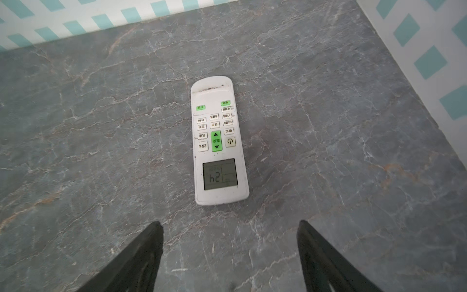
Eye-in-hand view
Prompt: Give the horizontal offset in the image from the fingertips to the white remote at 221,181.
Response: Left: 0.3 inches

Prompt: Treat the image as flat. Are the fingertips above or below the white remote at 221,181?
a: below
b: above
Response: a

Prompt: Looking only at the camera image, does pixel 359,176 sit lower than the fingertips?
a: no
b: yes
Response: a

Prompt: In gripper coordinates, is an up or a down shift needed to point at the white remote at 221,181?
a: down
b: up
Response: a

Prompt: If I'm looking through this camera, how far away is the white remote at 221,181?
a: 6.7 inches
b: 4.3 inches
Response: a

